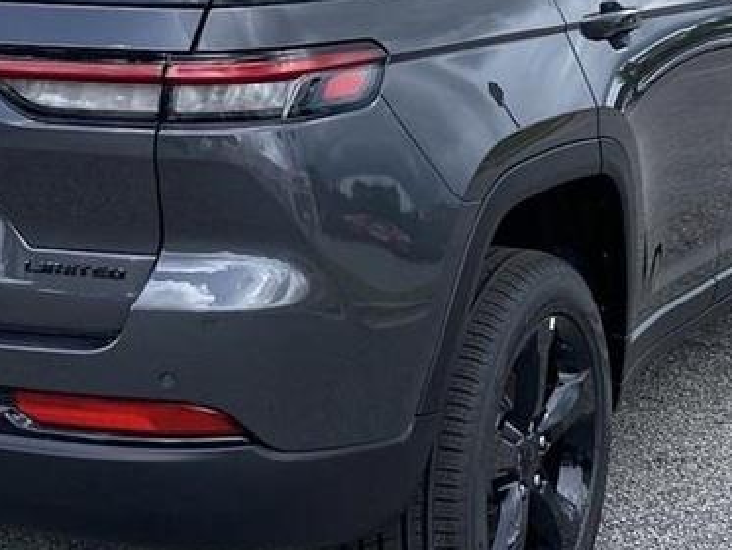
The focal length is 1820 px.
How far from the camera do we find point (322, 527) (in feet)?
9.96

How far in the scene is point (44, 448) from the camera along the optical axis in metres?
2.91

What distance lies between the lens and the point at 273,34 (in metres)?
2.83

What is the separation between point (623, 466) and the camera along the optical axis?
15.3 feet

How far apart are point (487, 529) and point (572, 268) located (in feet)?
1.89

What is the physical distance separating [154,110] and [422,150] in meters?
0.50

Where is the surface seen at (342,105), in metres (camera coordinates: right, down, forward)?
(-0.04, -0.27, 2.90)

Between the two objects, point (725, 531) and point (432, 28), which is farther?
point (725, 531)

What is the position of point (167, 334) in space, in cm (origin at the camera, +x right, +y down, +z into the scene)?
(-31, 9, 283)

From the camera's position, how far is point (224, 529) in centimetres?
297

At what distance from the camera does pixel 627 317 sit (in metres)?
3.92

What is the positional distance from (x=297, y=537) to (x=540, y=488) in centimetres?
79

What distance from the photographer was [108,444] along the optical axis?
9.53 ft

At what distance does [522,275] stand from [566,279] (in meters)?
0.16

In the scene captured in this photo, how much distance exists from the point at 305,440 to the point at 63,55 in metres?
0.73

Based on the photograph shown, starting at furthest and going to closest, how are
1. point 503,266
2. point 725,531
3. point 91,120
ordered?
point 725,531 > point 503,266 > point 91,120

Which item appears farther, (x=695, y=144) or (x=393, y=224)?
(x=695, y=144)

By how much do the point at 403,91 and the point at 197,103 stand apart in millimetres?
403

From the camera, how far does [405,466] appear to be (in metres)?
3.11

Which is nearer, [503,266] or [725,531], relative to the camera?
[503,266]

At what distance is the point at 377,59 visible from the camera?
298 centimetres

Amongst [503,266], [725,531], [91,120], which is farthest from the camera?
[725,531]

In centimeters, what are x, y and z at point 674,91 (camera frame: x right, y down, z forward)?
(68, -41, 408)
